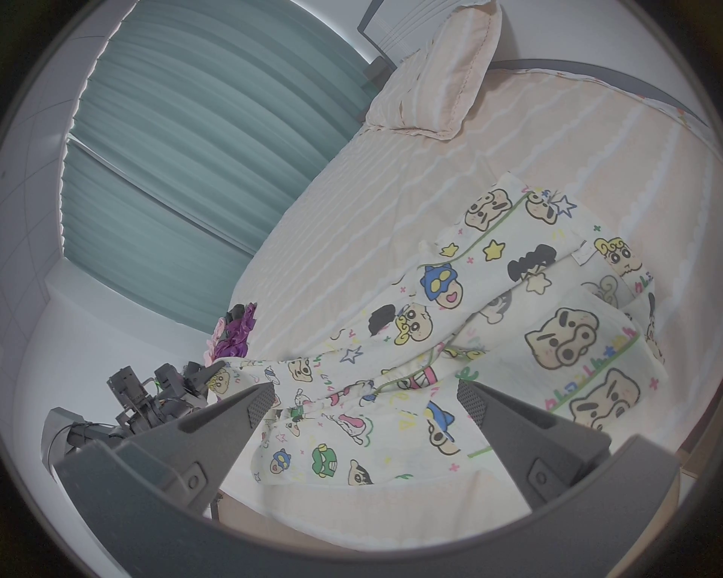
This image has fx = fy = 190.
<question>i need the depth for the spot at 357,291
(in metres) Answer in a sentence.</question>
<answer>The picture puts the spot at 357,291 at a depth of 0.310 meters.</answer>
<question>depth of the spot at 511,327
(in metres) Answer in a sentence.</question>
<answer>The camera sees the spot at 511,327 at a depth of 0.141 meters.</answer>
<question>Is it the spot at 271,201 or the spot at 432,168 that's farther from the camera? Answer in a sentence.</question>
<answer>Ranking the spot at 271,201 and the spot at 432,168 by depth, the farther comes out as the spot at 271,201.</answer>
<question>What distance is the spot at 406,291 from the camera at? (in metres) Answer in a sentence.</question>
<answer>Measured from the camera, the spot at 406,291 is 0.233 meters away.</answer>
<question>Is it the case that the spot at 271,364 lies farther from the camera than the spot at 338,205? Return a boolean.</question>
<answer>false</answer>
